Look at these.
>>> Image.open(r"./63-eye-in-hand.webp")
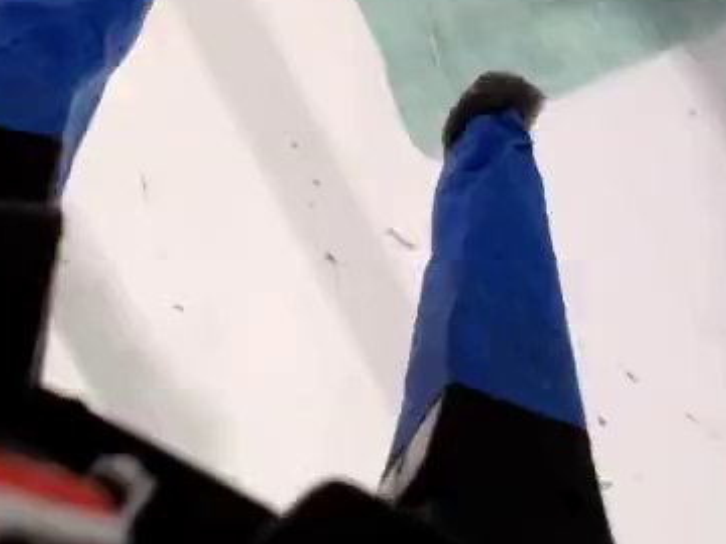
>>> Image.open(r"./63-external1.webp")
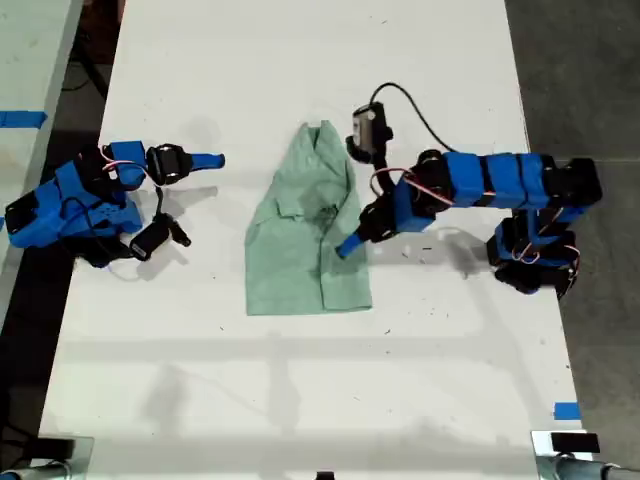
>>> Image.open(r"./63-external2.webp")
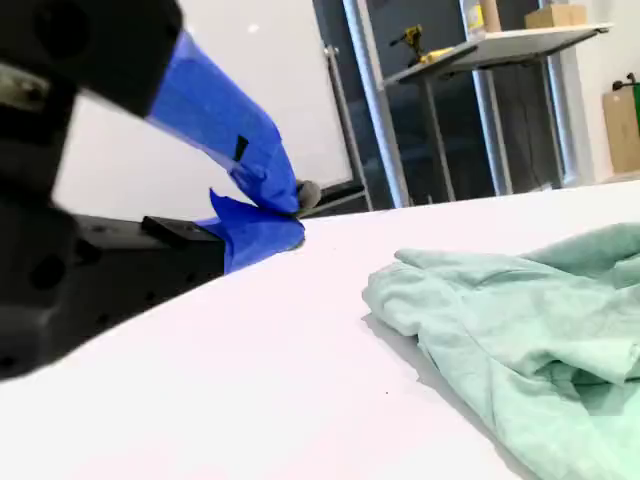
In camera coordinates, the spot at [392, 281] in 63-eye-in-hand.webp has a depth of 0.342m.
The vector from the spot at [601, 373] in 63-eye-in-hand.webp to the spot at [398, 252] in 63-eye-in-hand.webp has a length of 0.080m.
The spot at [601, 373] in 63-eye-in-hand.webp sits 0.296m from the camera.
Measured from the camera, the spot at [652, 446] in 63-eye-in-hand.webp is 0.298m away.
